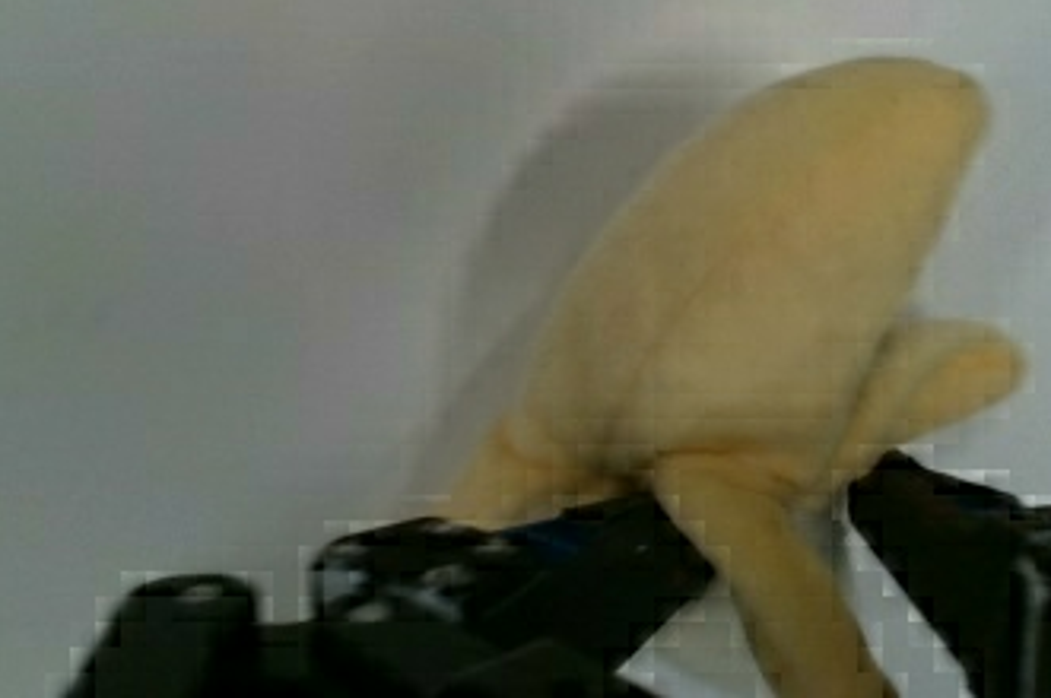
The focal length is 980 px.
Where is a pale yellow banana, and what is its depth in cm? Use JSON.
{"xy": [763, 318], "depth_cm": 13.9}
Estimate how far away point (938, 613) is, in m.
0.14
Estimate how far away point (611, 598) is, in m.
0.12
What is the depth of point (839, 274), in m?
0.14
